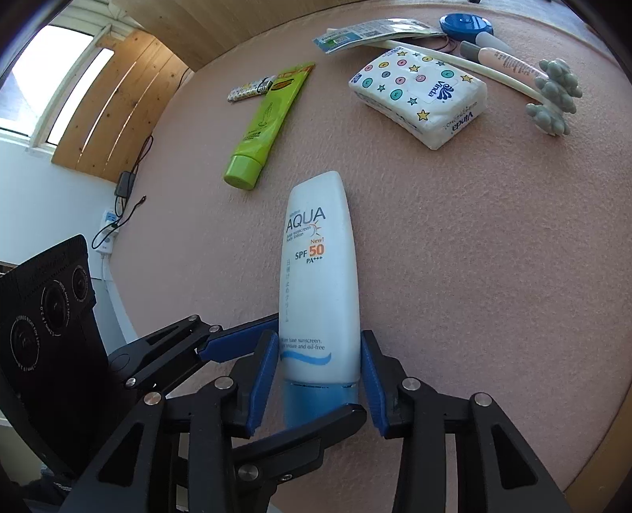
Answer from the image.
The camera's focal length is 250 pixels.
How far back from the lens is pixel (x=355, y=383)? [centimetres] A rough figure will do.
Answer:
about 10 centimetres
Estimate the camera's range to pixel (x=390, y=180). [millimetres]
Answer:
about 134 millimetres
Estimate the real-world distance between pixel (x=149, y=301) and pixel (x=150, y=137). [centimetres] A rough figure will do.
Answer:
about 50 centimetres
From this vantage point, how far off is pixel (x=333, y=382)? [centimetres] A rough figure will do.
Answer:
about 10 centimetres
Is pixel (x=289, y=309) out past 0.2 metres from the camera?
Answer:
no
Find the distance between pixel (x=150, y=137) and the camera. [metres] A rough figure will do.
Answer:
about 0.50 metres
